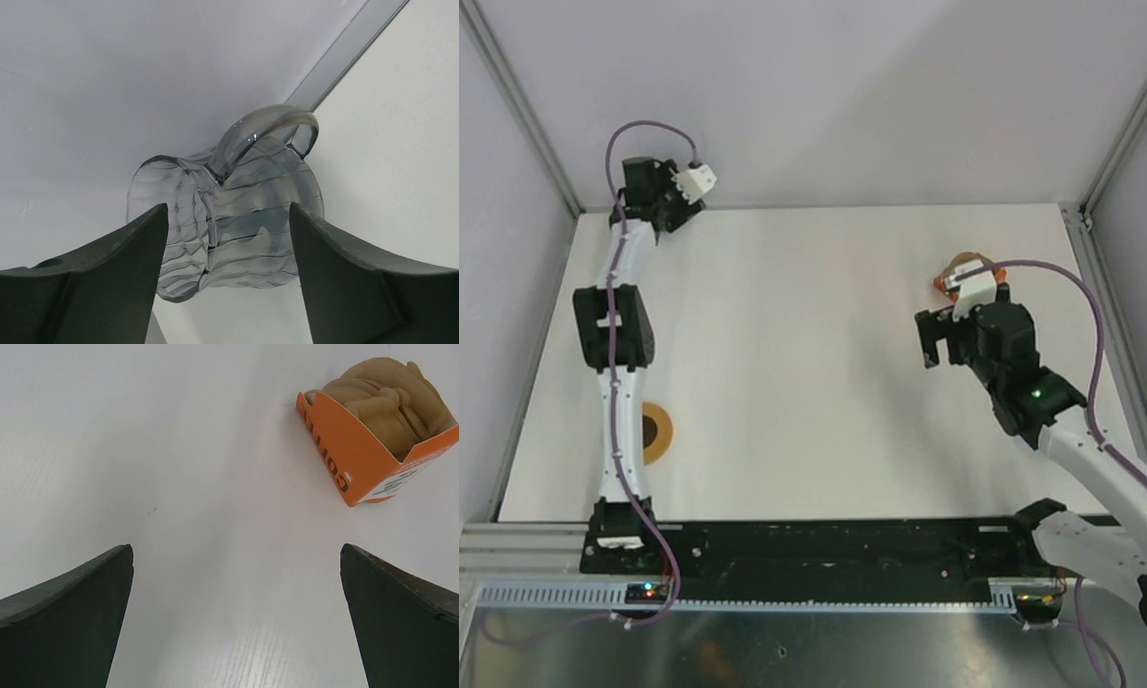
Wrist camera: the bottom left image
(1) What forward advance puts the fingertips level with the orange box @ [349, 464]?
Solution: Around 14.5 centimeters.
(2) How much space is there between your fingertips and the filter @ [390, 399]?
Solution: Around 19.8 centimeters.
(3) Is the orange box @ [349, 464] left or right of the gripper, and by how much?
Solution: Right by 9.7 centimeters.
